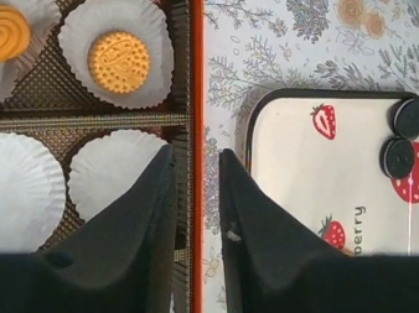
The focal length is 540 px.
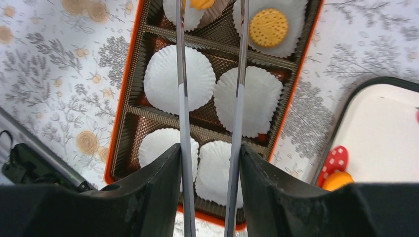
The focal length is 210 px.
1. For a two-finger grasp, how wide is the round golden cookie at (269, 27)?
5 centimeters
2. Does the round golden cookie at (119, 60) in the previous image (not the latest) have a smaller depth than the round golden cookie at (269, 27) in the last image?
no
